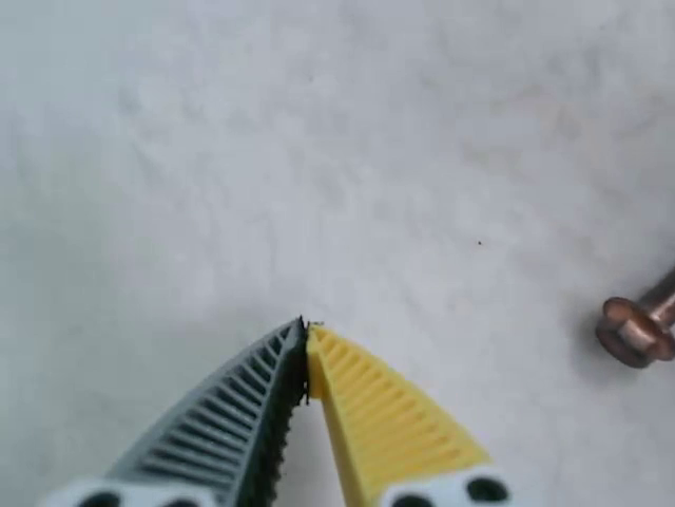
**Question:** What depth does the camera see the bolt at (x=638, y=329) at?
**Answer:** Maybe 4.8 inches.

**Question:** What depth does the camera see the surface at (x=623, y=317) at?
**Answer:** Maybe 4.9 inches.

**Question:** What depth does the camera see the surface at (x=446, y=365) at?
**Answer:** Maybe 5.5 inches.

